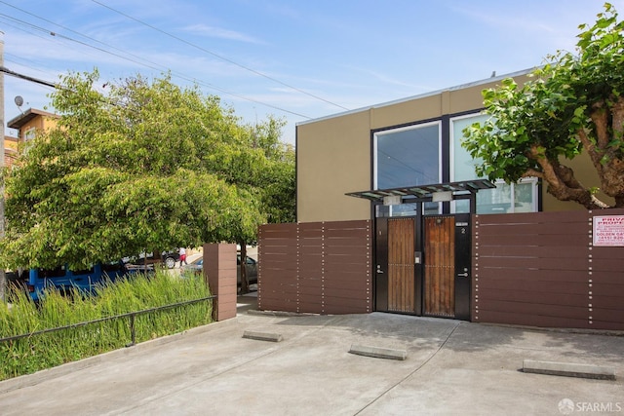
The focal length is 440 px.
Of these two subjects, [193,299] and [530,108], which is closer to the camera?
[530,108]

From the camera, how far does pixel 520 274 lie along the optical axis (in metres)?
7.50

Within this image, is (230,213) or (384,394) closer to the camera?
(384,394)

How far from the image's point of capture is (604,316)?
22.3 feet

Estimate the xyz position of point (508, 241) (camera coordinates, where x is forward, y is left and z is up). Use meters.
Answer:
(7.64, -3.43, -0.58)

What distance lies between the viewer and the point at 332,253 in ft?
32.1

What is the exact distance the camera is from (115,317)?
7.84 m

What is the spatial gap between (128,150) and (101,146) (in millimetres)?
573

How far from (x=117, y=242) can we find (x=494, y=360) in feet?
28.9

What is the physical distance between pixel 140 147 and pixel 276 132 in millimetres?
7387

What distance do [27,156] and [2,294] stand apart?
3414 mm

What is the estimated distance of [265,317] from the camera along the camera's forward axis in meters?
10.4

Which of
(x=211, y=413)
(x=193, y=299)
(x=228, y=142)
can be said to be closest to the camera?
(x=211, y=413)

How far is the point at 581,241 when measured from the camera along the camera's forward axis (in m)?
6.98

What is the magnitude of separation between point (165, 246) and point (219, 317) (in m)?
2.49

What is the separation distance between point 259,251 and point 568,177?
6.96 meters

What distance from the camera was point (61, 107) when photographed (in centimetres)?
1125

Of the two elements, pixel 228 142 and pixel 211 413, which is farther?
pixel 228 142

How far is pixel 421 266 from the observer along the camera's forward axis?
8.54 metres

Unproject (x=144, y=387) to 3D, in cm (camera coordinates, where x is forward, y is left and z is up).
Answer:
(587, 224, -240)

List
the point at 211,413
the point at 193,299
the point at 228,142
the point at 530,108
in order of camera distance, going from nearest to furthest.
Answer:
the point at 211,413
the point at 530,108
the point at 193,299
the point at 228,142

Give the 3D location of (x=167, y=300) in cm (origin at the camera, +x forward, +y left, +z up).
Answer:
(904, 299, -191)

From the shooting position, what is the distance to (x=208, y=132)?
11.4 meters
